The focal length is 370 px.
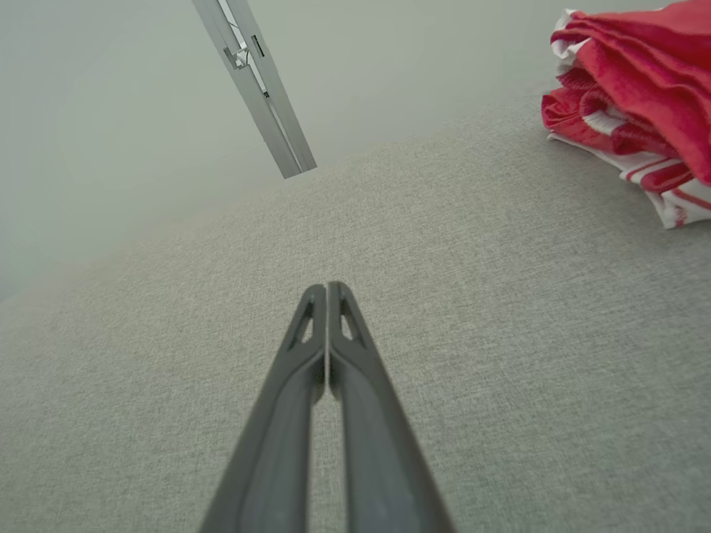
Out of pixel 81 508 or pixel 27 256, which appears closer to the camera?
pixel 81 508

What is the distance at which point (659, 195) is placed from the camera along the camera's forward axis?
0.21 m

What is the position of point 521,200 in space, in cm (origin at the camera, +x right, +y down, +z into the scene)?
(10.9, -4.3, 25.3)

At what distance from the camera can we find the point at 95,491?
19.2cm

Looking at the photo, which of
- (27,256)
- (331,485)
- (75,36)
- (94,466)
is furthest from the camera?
(27,256)

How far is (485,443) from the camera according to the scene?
6.21 inches

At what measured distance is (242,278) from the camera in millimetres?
288

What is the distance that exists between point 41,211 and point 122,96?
37.1 centimetres

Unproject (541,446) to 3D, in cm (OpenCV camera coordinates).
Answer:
(7.3, 7.1, 15.2)

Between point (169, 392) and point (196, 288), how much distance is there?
101 millimetres

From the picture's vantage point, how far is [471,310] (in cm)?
20.2

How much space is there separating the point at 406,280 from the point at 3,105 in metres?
0.86

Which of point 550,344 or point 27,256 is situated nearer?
point 550,344

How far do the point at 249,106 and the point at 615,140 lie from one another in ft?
1.94

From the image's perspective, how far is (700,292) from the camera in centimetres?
17.5

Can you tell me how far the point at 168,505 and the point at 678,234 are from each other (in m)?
0.29

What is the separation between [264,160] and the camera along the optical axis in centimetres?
72.2

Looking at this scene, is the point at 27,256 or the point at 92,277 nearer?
the point at 92,277

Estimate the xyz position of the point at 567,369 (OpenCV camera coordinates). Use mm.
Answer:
(92, 45, 168)

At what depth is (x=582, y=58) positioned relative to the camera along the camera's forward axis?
0.708 ft

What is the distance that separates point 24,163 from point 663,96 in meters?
0.98

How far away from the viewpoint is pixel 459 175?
298mm

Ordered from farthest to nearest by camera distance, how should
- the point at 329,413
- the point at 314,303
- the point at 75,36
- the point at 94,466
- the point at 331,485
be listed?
the point at 75,36
the point at 94,466
the point at 329,413
the point at 331,485
the point at 314,303
